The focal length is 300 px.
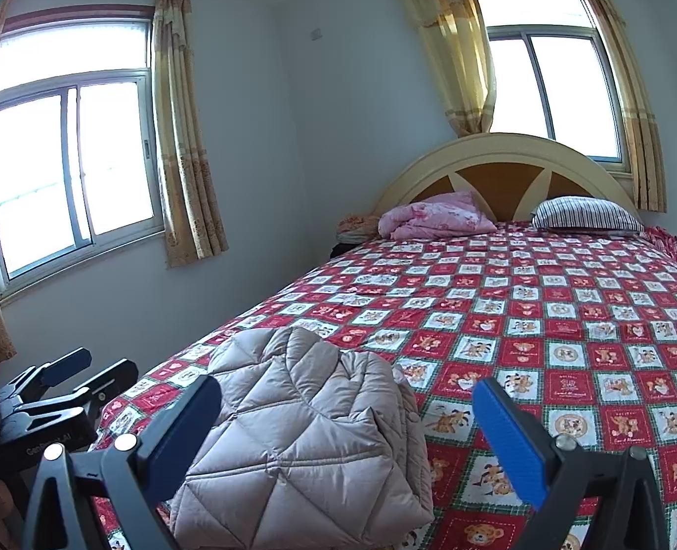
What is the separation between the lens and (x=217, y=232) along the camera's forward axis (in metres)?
1.518

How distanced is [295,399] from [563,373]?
419 mm

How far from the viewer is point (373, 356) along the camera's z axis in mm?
358

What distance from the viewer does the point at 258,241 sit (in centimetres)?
189.2

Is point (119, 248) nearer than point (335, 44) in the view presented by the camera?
Yes

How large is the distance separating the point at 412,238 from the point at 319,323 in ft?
2.935

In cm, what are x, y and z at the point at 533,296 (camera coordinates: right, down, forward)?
(49.2, 4.9, 64.9)

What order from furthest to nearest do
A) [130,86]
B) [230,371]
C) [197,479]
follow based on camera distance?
[130,86] > [230,371] > [197,479]

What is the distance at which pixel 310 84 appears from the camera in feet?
6.629

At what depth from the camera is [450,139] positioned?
5.515 feet

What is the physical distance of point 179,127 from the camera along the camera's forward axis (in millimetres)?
1235

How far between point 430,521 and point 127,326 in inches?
59.22

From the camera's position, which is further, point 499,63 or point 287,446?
point 499,63

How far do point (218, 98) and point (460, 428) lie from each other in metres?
2.027

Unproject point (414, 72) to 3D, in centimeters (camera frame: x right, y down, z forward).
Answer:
(49.1, -134.8, 163.2)

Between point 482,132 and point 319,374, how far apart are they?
5.861 ft

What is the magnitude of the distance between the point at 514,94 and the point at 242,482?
6.988ft

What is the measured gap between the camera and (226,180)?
1.668 metres

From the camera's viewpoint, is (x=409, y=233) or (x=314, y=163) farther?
(x=314, y=163)

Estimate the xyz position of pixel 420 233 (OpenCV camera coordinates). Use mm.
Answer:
(403, -207, 1452)

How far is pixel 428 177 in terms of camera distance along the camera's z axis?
177.9 cm

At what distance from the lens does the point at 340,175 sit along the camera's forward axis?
215.6 centimetres

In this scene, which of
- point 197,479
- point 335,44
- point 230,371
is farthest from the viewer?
point 335,44
